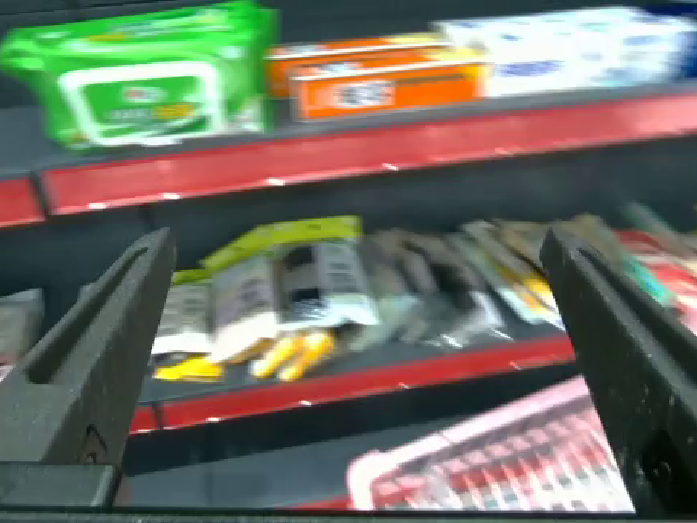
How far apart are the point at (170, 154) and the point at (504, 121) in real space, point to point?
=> It comes to 0.320 meters.
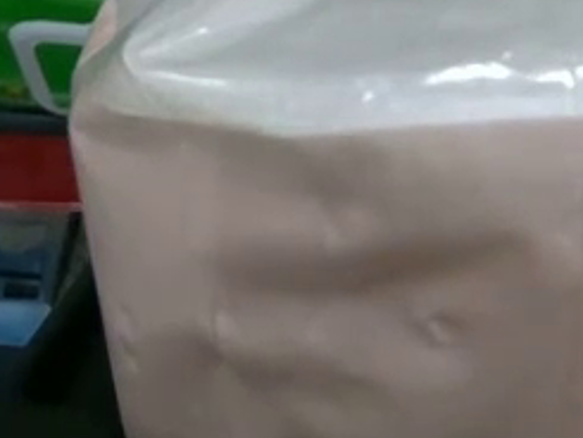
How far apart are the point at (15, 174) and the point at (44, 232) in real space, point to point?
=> It comes to 0.403 meters.
